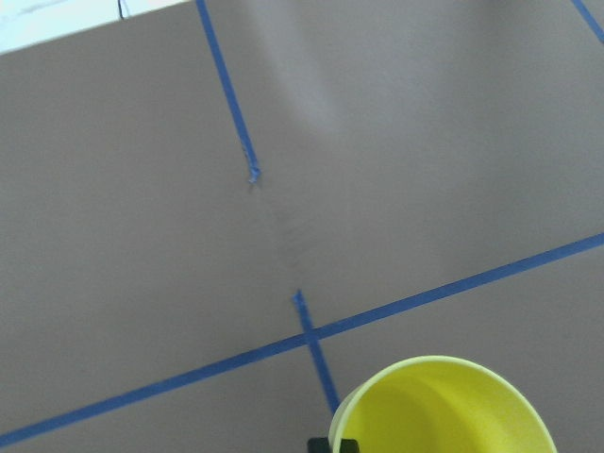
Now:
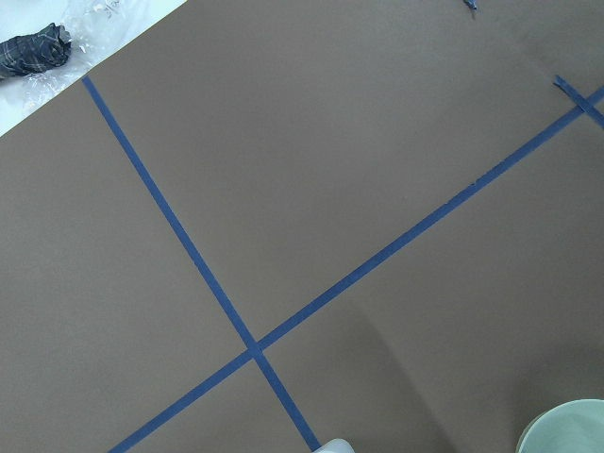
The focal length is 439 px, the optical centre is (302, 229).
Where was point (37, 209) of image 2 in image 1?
out of view
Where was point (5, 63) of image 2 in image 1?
out of view
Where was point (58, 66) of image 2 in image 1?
out of view
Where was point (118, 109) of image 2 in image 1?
out of view
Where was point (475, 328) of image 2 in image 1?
out of view
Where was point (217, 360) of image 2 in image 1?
out of view
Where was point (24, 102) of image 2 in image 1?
out of view
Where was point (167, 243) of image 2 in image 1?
out of view
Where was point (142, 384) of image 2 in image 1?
out of view
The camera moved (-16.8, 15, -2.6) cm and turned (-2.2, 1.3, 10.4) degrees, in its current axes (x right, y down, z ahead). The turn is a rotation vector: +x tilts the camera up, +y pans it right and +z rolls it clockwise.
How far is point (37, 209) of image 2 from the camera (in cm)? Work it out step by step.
Same point in image 1: out of view, so can't triangulate
Depth ≈ 49.7 cm
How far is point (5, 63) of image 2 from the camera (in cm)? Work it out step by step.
Same point in image 1: out of view, so can't triangulate
Depth ≈ 63.0 cm
